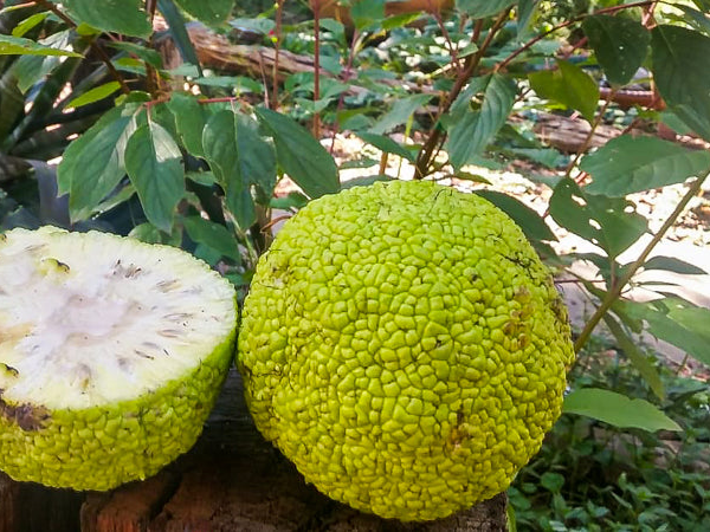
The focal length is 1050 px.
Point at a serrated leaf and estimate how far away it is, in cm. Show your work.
Location: (618, 410)
Edges: (566, 397), (679, 426)
Size in the image = sqrt((679 - 566)^2 + (426 - 397)^2) = 117 px
Physical size: about 5.2 cm
Depth = focal length * physical size / size in the image = 1050 * 5.2 / 117 = 46.7 cm
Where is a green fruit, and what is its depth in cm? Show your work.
Location: (405, 349)
Edges: (331, 195), (478, 500)
Size in the image = sqrt((478 - 331)^2 + (500 - 195)^2) = 339 px
Physical size: about 12.0 cm
Depth = focal length * physical size / size in the image = 1050 * 12.0 / 339 = 37.2 cm
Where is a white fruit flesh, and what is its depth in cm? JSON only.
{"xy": [85, 316], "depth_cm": 40.6}
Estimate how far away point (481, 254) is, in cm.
37.6
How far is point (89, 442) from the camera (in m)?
0.367
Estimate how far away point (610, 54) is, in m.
0.486
